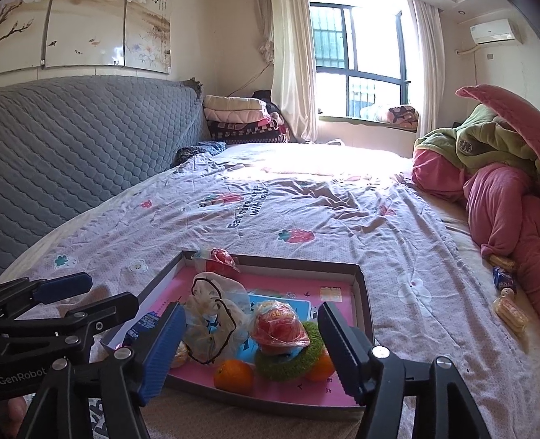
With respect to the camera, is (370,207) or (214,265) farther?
(370,207)

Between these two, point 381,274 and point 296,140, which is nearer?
point 381,274

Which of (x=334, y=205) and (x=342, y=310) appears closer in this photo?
(x=342, y=310)

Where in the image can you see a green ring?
(290, 363)

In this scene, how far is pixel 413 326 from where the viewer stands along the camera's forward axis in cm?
25.0

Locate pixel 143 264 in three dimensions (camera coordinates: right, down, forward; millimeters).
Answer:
(-232, 80, 382)

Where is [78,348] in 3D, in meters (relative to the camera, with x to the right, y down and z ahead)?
(-0.081, 0.052, 0.063)

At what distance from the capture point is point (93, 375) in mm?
52

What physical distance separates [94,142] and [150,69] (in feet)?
3.21

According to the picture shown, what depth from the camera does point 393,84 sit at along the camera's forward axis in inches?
108.51

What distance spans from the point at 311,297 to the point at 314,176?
22.68 inches

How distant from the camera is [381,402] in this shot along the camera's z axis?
0.05 m

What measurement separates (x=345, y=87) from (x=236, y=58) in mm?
1600

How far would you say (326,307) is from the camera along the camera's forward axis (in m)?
0.11

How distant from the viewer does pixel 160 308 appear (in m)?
0.30

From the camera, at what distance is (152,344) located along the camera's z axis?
0.07 meters

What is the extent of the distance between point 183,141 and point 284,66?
5.302 feet

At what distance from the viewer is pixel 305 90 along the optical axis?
2.32 metres
